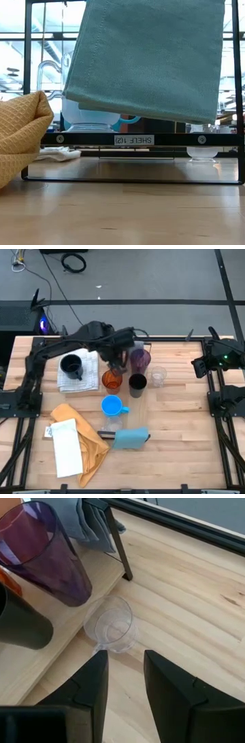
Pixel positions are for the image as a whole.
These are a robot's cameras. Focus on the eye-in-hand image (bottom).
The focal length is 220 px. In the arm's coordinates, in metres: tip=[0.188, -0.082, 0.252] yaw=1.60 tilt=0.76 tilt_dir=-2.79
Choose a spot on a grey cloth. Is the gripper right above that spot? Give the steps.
Grey cloth: pixel (89, 511)
Where the gripper would land: (163, 688)
Offset right in the picture ≈ -0.069 m
Offset up in the picture ≈ 0.217 m
Picture right, in the arm's axes = (cos(yaw), sin(yaw)) = (cos(1.60), sin(1.60)) = (-0.029, 1.000)
Picture up, in the arm's axes = (-sin(yaw), cos(yaw)) = (-1.000, -0.029)
Move = offset right × picture right + offset up × picture up = -0.069 × (-0.029, 1.000) + 0.217 × (-1.000, -0.029) = (-0.215, -0.075) m
New position = tip + move = (0.188, -0.082) + (-0.215, -0.075) = (-0.027, -0.157) m
Length of the move = √((-0.215)² + (-0.075)²) = 0.228 m
Lined up (within 0.02 m)? 0.228 ≥ 0.02, so no
